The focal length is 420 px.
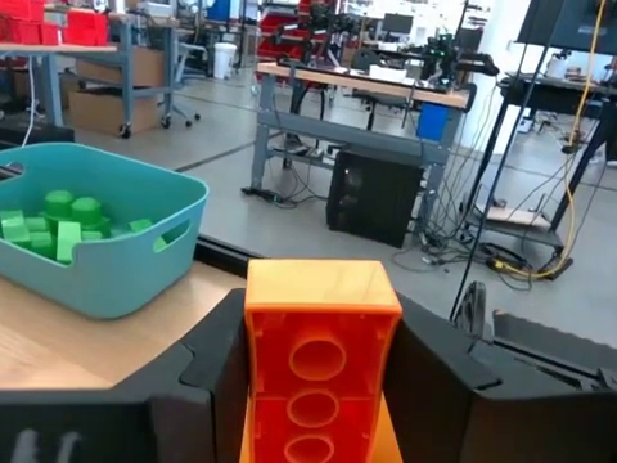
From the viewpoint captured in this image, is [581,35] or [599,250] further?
[599,250]

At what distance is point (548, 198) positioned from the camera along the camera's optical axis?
118.81 inches

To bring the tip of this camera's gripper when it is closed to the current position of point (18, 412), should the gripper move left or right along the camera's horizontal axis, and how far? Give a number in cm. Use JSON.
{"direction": "left", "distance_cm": 2.5}

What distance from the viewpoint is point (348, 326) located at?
84mm

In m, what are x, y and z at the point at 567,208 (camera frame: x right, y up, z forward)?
(1.648, 0.144, 2.812)

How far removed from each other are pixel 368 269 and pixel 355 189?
226.4 centimetres

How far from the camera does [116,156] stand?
0.390 meters

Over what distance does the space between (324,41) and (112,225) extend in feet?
8.473

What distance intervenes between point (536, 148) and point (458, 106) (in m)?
2.758

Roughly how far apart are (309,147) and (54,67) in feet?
6.109

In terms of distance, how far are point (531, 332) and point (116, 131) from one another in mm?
3203

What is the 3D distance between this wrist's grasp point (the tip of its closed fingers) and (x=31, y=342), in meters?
0.255

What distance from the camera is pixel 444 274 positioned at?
2169mm

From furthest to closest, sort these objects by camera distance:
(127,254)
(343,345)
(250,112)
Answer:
(250,112) > (127,254) > (343,345)

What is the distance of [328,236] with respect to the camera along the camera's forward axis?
234.8 centimetres

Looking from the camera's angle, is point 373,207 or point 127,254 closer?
point 127,254

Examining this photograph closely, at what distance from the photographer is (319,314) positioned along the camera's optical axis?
0.270ft

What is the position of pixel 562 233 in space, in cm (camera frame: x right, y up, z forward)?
(153.5, -1.2, 266.9)

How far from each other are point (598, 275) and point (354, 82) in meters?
1.725

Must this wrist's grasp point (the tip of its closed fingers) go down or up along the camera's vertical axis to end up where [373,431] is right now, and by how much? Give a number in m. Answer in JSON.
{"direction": "down", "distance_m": 0.027}

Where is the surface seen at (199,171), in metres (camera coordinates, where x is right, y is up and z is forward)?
(-0.784, 0.430, 2.932)

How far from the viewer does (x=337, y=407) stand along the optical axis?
9.2 cm

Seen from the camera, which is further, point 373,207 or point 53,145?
point 373,207

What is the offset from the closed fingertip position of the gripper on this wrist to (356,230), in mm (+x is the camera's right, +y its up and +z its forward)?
(269, 23, 2314)

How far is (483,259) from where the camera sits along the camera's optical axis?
240.1 centimetres

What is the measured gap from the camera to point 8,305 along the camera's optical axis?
295 mm

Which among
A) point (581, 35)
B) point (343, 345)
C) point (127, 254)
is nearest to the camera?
point (343, 345)
